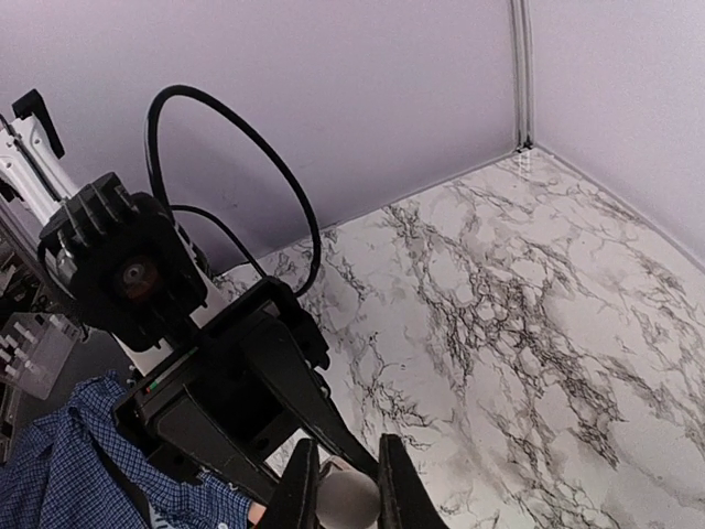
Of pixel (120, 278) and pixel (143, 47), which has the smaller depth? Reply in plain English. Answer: Pixel (120, 278) is nearer the lens.
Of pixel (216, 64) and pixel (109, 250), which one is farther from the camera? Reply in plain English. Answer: That would be pixel (216, 64).
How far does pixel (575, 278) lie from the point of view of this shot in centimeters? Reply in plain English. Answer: 46.2 centimeters from the camera.
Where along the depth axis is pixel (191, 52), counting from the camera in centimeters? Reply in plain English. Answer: It's roughly 48.5 centimeters from the lens.
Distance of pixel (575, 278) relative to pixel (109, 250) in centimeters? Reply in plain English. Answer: Best guess: 53.9 centimeters.
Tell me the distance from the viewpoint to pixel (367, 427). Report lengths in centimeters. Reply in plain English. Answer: It's roughly 40.0 centimeters from the lens.
